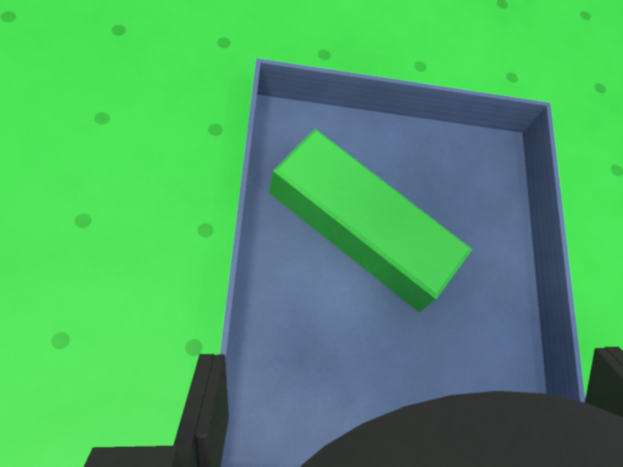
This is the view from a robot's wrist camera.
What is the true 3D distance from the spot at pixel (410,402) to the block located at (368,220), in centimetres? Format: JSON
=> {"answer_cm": 7.4}
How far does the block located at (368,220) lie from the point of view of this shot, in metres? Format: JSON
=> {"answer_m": 0.236}
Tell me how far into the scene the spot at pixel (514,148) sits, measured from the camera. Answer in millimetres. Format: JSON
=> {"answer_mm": 290}
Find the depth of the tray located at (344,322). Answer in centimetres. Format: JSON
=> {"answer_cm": 24.3}
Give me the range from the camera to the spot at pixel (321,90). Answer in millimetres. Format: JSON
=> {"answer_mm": 273}
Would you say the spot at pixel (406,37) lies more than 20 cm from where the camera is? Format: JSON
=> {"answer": true}
